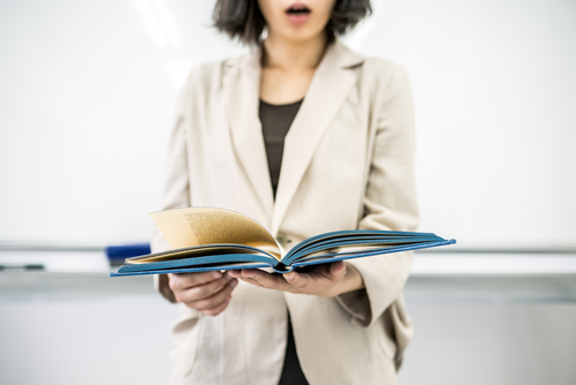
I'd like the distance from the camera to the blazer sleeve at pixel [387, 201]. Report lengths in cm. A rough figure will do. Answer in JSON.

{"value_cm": 83}

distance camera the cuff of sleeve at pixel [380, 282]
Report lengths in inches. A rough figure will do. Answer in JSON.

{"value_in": 30}

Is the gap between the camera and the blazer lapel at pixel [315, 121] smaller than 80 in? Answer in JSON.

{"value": true}

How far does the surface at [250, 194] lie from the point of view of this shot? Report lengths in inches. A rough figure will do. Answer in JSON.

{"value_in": 32}

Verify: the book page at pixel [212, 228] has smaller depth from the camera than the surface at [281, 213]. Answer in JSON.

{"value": true}

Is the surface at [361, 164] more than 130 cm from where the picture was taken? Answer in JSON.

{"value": false}

